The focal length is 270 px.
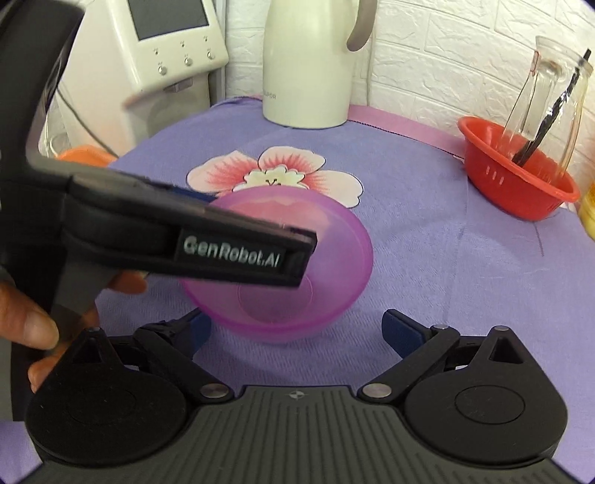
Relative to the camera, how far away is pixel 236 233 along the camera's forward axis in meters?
0.083

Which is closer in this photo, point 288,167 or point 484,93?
point 288,167

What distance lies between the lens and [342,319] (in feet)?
0.508

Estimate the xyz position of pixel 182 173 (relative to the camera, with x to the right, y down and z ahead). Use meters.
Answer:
(-0.117, -0.069, 0.256)

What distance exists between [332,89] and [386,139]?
3.82 inches

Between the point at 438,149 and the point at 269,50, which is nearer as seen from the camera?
the point at 269,50

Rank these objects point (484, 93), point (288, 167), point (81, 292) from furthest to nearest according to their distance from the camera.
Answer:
1. point (484, 93)
2. point (288, 167)
3. point (81, 292)

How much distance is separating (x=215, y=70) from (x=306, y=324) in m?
0.549

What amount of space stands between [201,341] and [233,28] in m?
0.544

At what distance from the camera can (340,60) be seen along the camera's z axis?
289 millimetres

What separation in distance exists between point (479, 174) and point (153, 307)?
329mm

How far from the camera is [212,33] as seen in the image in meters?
0.380

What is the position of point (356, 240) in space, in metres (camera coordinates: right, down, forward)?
(0.030, -0.001, 0.143)

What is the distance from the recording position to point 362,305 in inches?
6.39

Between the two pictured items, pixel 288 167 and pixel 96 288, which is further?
pixel 288 167

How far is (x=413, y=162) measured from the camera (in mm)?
297

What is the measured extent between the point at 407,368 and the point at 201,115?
419mm

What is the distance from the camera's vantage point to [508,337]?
0.071 meters

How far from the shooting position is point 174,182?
0.804 ft

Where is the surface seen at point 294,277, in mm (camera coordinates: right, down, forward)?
(-1, 13, 103)

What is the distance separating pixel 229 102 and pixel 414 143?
30.7 cm

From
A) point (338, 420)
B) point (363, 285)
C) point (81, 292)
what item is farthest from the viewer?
point (363, 285)

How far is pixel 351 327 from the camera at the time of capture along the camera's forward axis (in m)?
0.152
